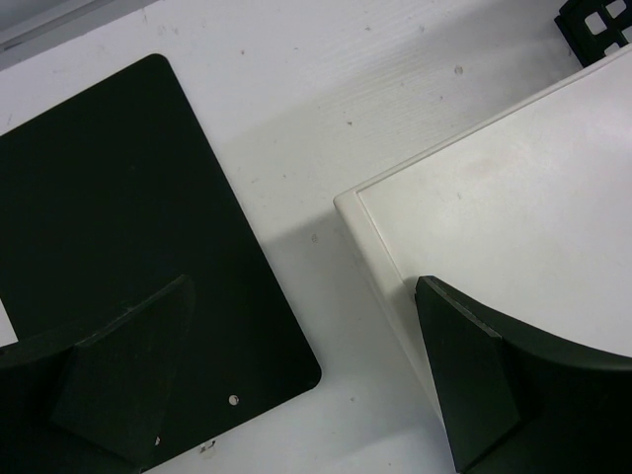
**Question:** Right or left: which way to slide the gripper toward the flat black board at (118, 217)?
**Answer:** Left

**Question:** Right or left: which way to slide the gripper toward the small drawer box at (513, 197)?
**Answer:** Right

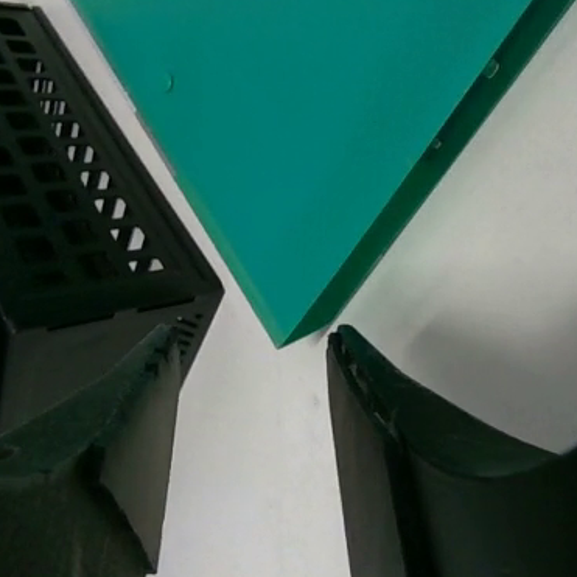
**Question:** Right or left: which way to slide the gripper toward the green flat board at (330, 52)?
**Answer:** Right

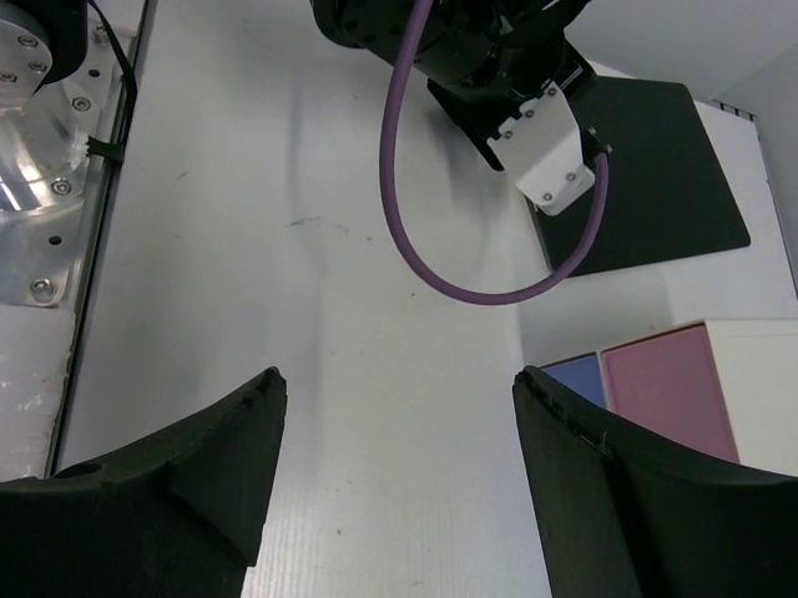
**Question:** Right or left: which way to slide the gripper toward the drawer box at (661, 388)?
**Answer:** Right

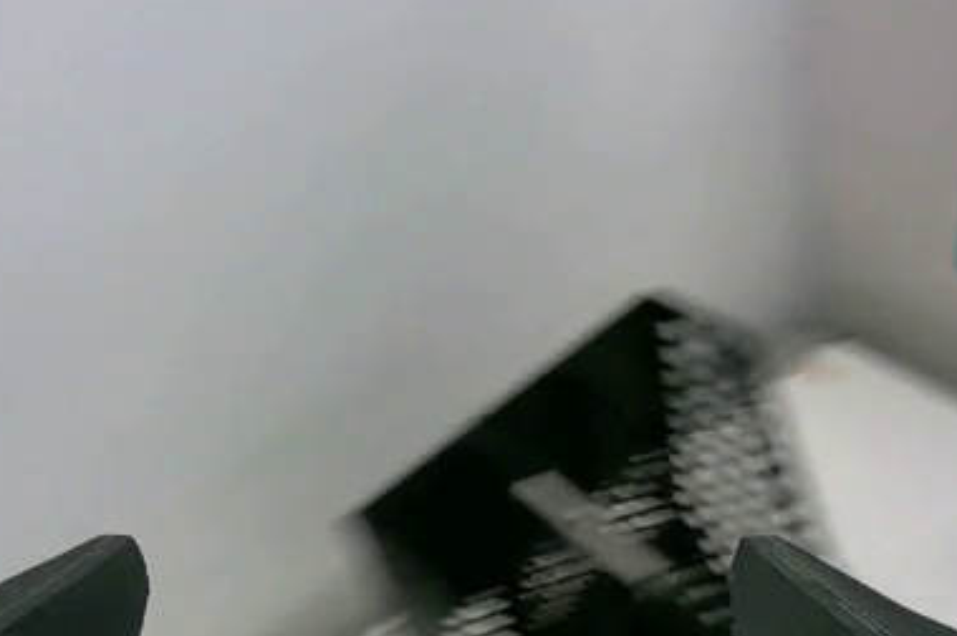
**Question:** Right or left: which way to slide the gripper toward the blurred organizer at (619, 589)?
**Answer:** Right

